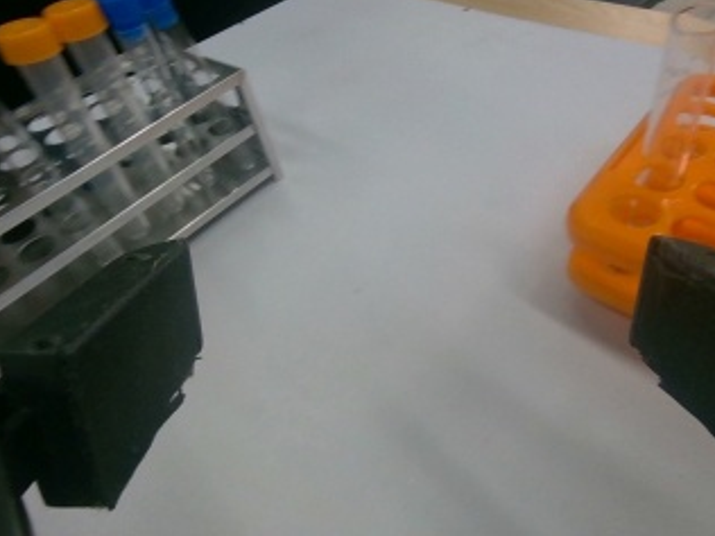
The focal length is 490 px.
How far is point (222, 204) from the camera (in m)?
0.290
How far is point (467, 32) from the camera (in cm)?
40.9
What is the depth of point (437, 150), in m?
0.309
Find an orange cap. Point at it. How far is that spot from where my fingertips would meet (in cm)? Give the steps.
Where the fingertips would meet: at (418, 293), depth ≈ 11.2 cm
Orange cap: at (26, 41), depth ≈ 19.7 cm
Ahead = object depth − fingertip depth = 19.7 − 11.2 = 8.5 cm
Right of the fingertips ≈ -15.2 cm
Down from the fingertips ≈ -9.6 cm
Distance = √(ahead² + right² + down²) = √(8.5² + (-15.2)² + (-9.6)²) = 19.9 cm
